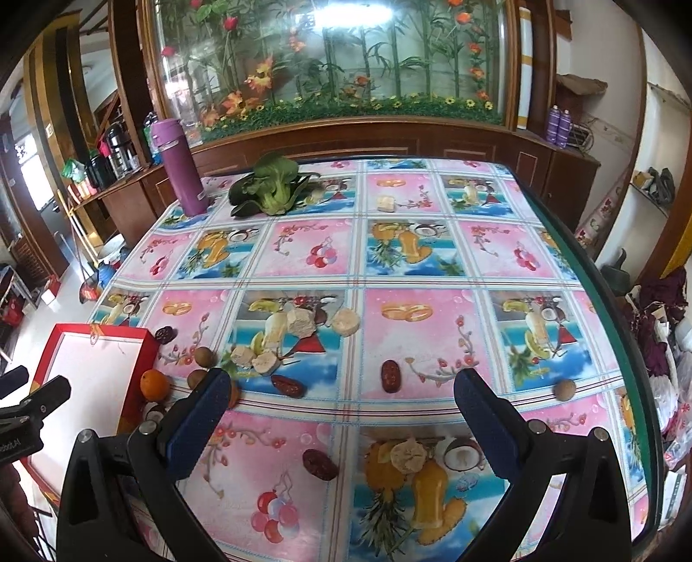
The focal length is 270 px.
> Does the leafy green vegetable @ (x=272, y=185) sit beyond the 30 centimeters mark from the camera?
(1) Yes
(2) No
(1) Yes
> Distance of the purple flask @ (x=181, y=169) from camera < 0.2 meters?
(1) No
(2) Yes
(1) No
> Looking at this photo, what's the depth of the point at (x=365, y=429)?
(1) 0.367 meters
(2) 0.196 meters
(2) 0.196 meters
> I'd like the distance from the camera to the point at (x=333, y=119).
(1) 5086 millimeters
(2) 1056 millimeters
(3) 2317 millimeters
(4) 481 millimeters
(2) 1056 millimeters
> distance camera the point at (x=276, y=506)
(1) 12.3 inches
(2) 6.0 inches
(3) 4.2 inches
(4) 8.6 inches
(2) 6.0 inches
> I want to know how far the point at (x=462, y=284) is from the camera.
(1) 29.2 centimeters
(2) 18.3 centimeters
(1) 29.2 centimeters
